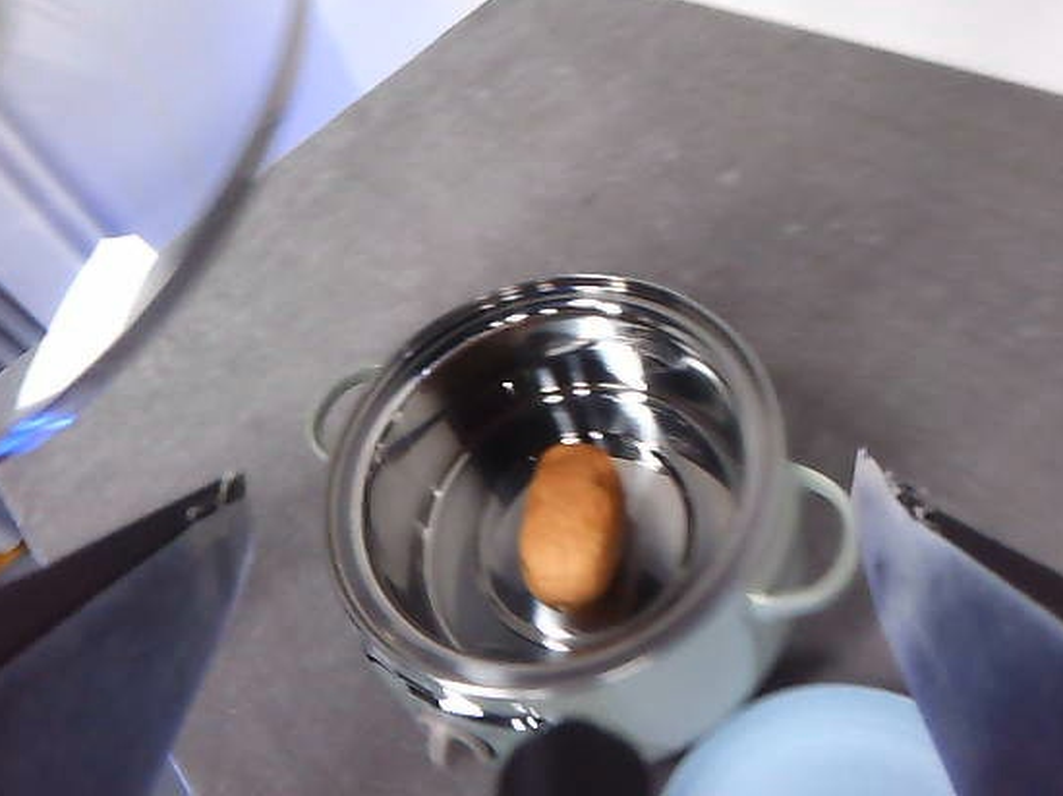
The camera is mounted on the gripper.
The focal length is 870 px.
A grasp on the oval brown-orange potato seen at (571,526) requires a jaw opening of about fifty-five millimetres.
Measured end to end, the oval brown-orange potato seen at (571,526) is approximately eighty-seven millimetres.
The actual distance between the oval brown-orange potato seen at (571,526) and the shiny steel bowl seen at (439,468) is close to one hundred twenty-two millimetres.
